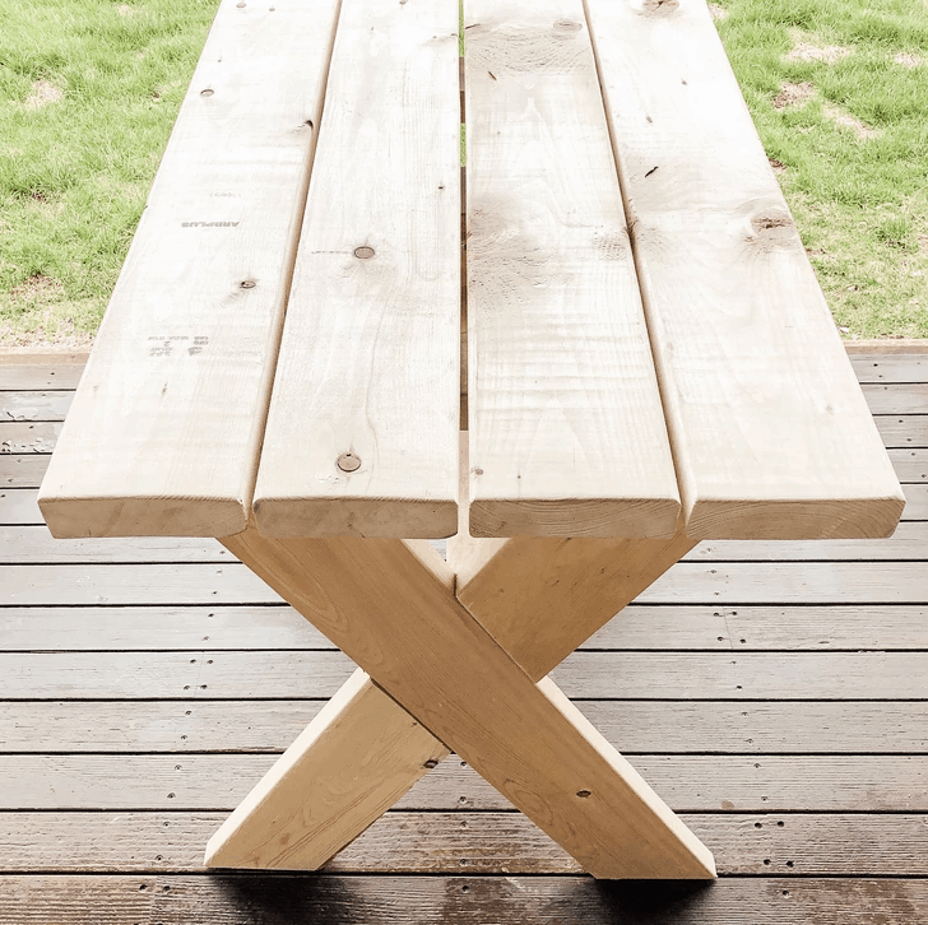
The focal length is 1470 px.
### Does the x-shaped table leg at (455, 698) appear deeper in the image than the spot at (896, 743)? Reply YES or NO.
NO.

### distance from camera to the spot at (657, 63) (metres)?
Estimated at 1.93 m.

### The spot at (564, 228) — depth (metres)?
The depth is 1.64 m.

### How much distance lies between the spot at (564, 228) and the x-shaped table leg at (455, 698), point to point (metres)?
Just about 0.55 m.

